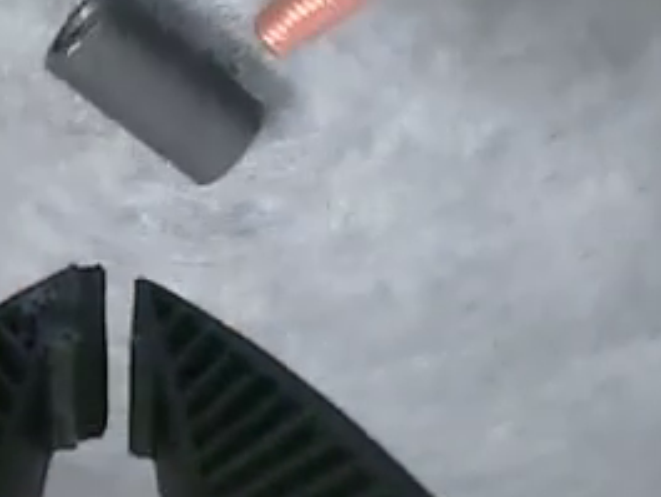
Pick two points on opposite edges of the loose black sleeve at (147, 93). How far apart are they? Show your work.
Physical size ≈ 1.9 cm
Opposite edges: (118, 124), (199, 42)
Apparent size = √((199 - 118)² + (124 - 42)²) = 115 px
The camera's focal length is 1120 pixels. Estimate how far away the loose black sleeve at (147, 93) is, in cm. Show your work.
Distance from the camera = focal length · physical size / apparent size = 1120 · 1.9 / 115 = 18.5 cm
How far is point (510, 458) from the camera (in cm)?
24.1
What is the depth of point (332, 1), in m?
0.179
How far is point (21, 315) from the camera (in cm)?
12.2
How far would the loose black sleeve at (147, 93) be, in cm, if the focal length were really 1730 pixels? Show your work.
Distance from the camera = focal length · physical size / apparent size = 1730 · 1.9 / 115 = 28.6 cm
